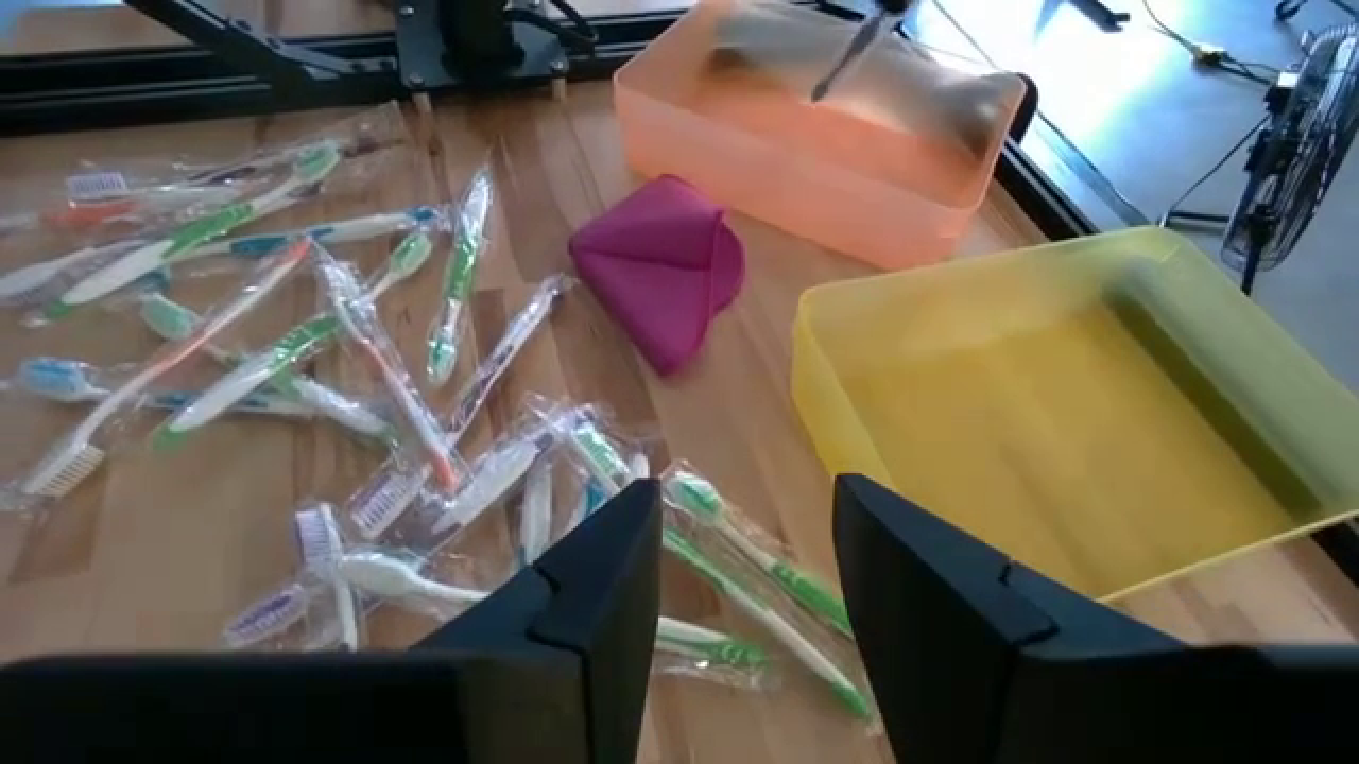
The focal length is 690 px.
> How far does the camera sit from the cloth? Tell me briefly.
The camera is 43 cm from the cloth.
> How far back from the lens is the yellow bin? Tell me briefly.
40 cm from the camera.
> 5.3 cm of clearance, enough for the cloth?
No
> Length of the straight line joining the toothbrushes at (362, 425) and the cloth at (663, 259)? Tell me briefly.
Straight line: 20 cm.
